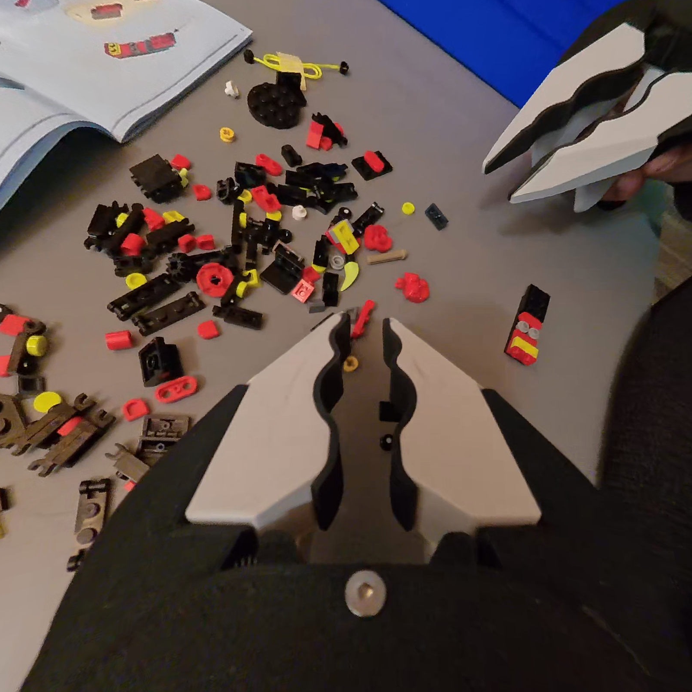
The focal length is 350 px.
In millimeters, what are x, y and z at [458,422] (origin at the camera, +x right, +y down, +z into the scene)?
(28, 19, 82)

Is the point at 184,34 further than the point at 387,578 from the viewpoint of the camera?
Yes

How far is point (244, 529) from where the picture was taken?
0.206 ft

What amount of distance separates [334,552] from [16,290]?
17.1cm

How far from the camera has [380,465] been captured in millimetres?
163

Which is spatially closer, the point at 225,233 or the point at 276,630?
the point at 276,630

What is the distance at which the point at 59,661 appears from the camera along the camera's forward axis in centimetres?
4.8

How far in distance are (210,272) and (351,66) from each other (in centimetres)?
21.5

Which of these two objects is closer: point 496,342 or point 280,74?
point 496,342

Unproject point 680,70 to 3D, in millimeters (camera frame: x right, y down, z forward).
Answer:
(174, -142, 171)

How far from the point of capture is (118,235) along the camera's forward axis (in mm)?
167

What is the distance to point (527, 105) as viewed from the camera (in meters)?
0.18

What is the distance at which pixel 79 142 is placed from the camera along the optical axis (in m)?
0.19

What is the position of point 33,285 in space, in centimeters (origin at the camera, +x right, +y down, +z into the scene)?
(-13.0, -2.5, 15.8)

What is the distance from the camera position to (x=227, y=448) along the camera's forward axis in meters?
0.08

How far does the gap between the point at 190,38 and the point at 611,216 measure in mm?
343

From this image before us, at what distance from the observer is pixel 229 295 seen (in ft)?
0.55

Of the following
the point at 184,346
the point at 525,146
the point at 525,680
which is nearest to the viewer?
the point at 525,680

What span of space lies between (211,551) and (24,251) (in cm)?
17.1

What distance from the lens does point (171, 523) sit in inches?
2.53

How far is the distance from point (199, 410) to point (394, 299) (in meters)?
0.12

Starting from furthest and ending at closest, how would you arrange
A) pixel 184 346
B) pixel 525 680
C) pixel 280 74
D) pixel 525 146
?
pixel 280 74, pixel 525 146, pixel 184 346, pixel 525 680

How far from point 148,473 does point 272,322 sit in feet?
0.36
